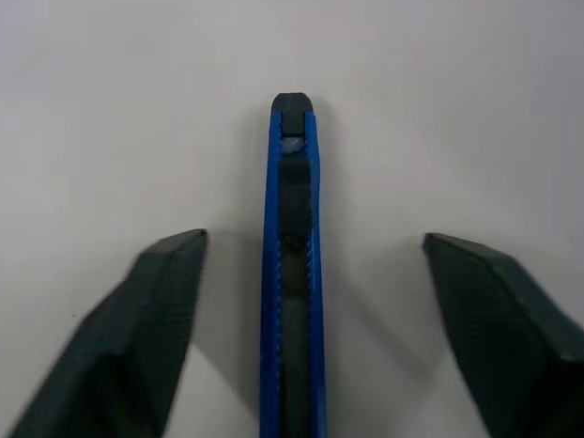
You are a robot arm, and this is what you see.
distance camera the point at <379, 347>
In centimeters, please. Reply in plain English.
About 9.8 cm from the camera.
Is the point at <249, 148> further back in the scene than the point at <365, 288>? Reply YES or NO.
YES
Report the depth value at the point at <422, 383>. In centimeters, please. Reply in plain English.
It's about 9.3 cm away.
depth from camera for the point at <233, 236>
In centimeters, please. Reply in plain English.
It's about 11.3 cm away.
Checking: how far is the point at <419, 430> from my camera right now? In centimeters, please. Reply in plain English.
8.8 cm from the camera.
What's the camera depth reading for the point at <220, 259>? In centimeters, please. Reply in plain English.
Roughly 11.0 cm from the viewpoint.
